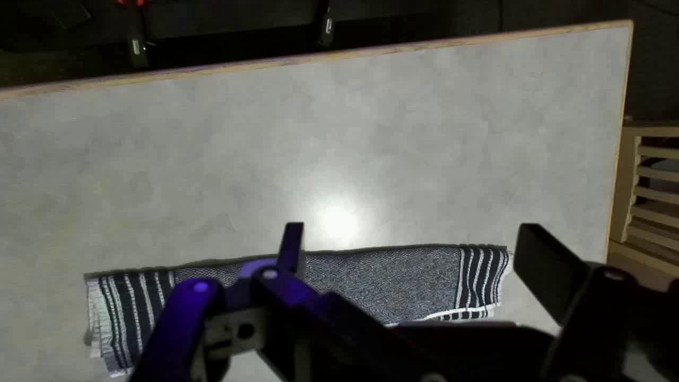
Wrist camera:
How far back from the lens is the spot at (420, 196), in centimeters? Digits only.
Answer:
64.2
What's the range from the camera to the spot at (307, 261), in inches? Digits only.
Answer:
24.0
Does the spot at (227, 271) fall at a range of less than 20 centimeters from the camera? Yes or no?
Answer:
No.
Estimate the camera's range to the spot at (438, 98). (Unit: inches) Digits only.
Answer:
23.7
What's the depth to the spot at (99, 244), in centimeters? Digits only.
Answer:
53.2
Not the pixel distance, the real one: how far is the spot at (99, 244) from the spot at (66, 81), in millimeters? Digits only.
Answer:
215
